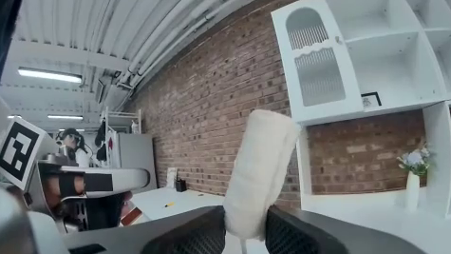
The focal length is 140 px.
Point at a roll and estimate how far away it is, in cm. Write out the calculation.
Pixel: (260, 161)
Endpoints: (232, 167), (283, 183)
Apparent size = √((283 - 232)² + (183 - 167)²) = 53 px
Real size ≈ 4.0 cm
Distance from the camera = focal length · real size / apparent size = 140 · 4.0 / 53 = 10.6 cm
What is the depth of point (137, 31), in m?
1.495
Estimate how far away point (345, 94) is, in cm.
50.1
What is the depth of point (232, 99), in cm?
120.9
